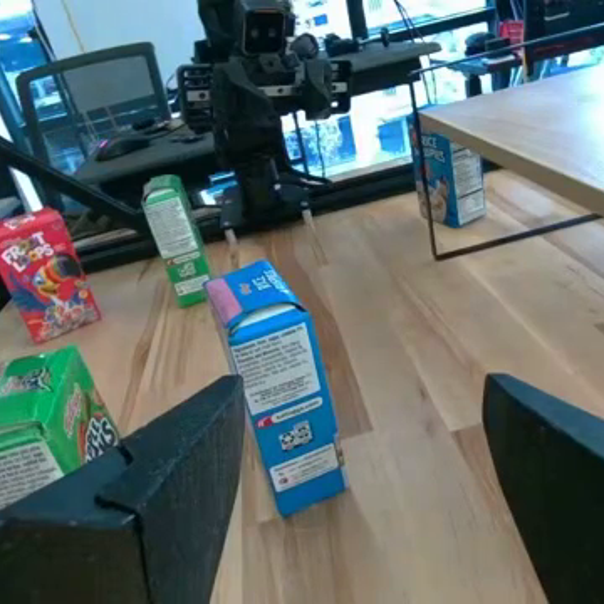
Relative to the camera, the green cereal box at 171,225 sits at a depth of 542 mm.
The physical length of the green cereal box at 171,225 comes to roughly 136 mm.
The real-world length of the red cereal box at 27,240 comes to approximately 129 mm.
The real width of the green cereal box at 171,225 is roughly 42 mm.
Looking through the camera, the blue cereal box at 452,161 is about 563 mm away.
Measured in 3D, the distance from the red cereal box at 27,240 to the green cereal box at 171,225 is 148 mm.
